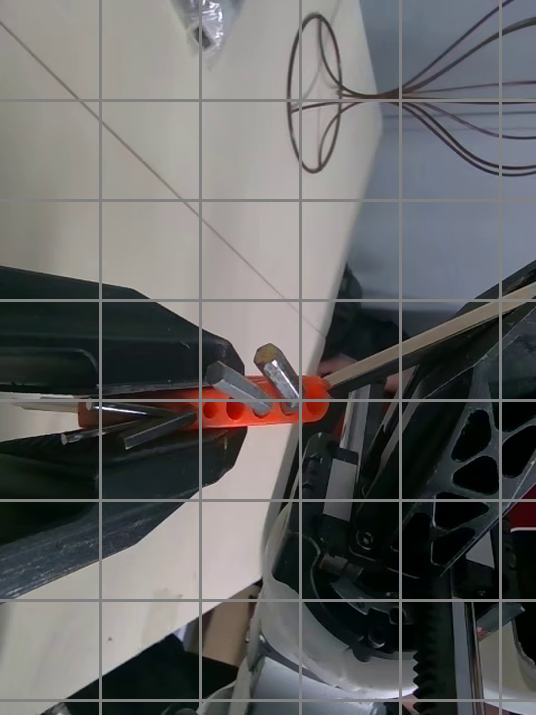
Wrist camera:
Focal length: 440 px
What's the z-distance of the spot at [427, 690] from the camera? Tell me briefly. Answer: I'd say 0.091 m.
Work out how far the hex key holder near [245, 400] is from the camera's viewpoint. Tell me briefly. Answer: It's 0.080 m away.
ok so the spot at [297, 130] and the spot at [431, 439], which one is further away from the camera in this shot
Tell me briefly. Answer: The spot at [297, 130] is the farther one.
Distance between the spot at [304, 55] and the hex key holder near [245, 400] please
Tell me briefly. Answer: About 0.487 m.
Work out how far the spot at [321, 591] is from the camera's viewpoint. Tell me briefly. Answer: The spot at [321, 591] sits about 0.109 m away.
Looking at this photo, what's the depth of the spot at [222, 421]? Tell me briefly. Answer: It's roughly 0.082 m from the lens.
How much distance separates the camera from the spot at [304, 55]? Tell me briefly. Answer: Maybe 0.446 m.
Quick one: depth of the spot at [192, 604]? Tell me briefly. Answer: Maybe 0.489 m.
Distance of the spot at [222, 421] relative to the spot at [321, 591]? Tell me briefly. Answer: My estimate is 0.058 m.
